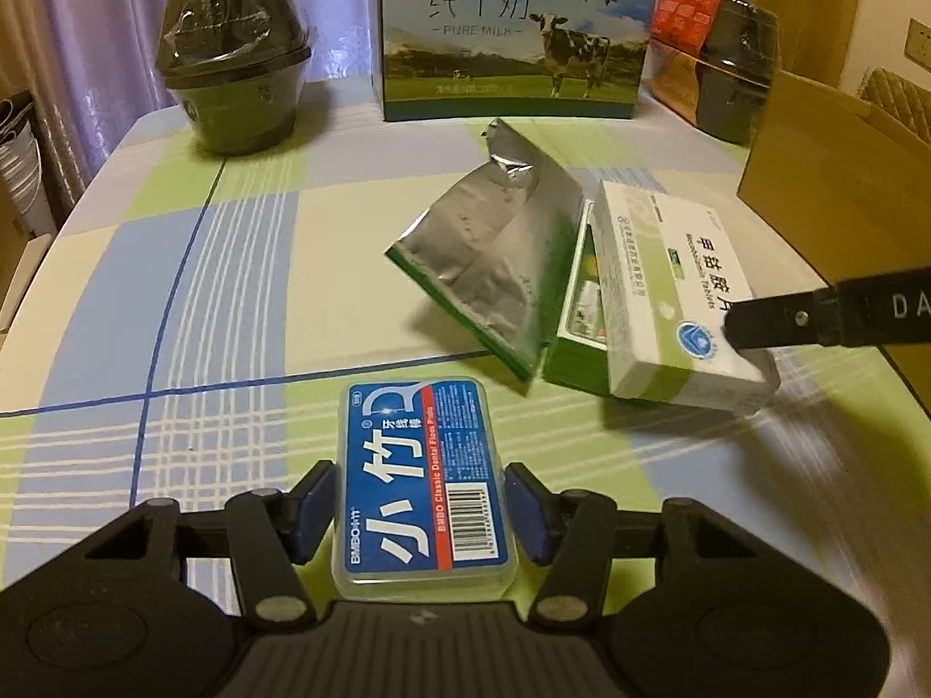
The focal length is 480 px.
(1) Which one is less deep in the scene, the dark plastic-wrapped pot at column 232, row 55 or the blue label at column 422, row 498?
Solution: The blue label
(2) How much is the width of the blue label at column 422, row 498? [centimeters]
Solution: ~4.5 centimeters
